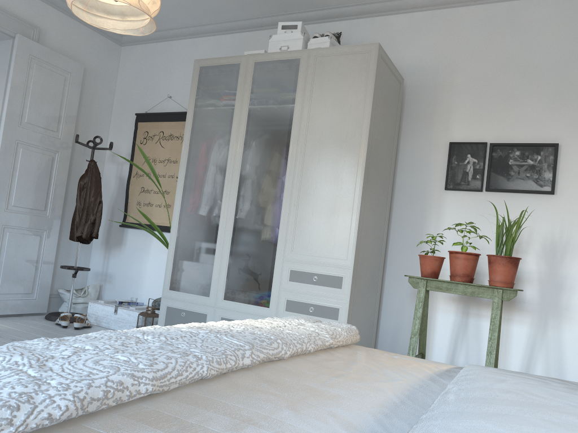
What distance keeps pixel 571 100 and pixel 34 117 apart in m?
4.16

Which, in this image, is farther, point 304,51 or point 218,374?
point 304,51

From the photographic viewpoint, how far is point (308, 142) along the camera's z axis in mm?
3235

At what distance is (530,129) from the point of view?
10.9 ft

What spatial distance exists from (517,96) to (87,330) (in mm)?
3699

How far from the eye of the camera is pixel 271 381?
0.93 m

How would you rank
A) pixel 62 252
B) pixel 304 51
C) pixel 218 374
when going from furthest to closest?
1. pixel 62 252
2. pixel 304 51
3. pixel 218 374

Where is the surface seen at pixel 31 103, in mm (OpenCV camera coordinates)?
(-2198, -1044, 4269)

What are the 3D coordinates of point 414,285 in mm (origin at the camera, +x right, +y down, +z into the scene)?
(765, 363, 3061)

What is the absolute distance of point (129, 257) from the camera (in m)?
4.82

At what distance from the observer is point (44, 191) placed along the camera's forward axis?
445 cm

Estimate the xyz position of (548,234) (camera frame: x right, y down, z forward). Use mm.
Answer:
(1665, 59, 3206)

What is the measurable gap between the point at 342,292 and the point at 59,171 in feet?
9.88

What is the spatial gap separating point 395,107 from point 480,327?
5.28 feet

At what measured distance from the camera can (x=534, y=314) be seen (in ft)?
10.5

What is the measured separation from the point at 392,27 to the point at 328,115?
1188 mm

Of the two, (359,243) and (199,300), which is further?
(199,300)

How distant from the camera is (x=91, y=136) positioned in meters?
4.95

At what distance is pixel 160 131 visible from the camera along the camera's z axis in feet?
15.7

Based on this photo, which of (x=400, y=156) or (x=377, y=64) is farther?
(x=400, y=156)

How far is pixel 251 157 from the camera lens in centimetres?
632

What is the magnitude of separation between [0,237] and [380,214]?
122 inches

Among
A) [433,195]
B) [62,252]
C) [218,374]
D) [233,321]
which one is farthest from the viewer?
[62,252]
